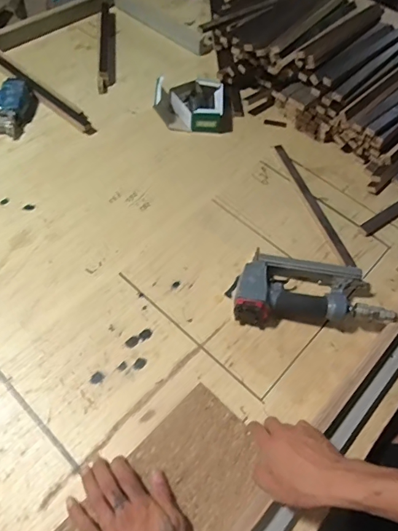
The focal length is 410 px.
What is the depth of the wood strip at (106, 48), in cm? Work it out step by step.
Edge pixels: (107, 3), (106, 92)
Actual size ~ 22.2 cm
Size in the image = sqrt((107 - 106)**2 + (92 - 3)**2) = 89 px
Distance from the camera = focal length * actual size / size in the image = 410 * 22.2 / 89 = 102.3 cm
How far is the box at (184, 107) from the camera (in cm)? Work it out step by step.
Edge pixels: (153, 106), (225, 106)
Actual size ~ 16.0 cm
Size in the image = 225 - 153 = 72 px
Distance from the camera = focal length * actual size / size in the image = 410 * 16.0 / 72 = 91.1 cm
